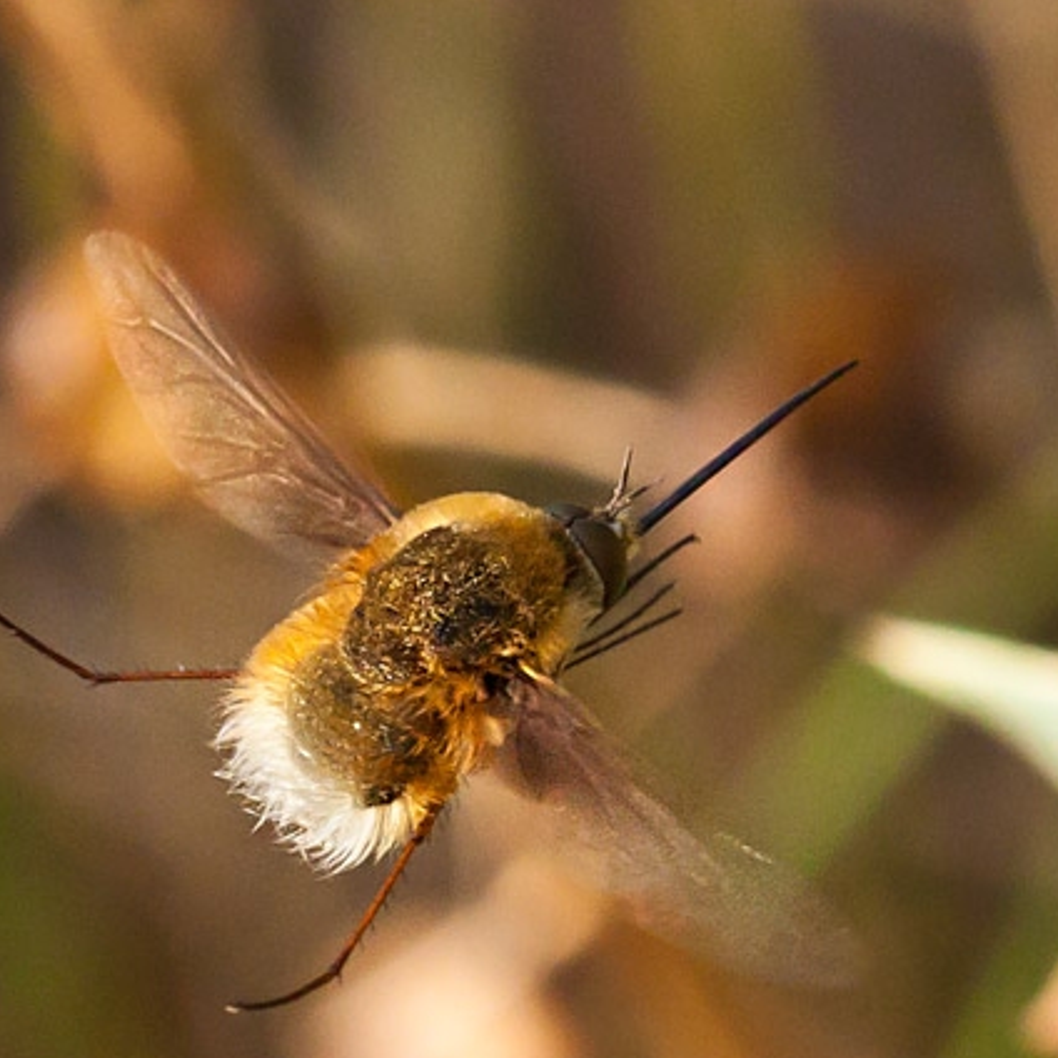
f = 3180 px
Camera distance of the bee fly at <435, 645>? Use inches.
Depth: 2.9 in.
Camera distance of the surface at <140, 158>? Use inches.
Depth: 3.2 in.
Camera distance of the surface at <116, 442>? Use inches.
Depth: 3.4 in.
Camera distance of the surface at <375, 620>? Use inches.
Depth: 2.9 in.
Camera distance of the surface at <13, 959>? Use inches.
Depth: 4.3 in.
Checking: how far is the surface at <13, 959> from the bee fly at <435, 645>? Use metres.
Straight line: 0.043 m.
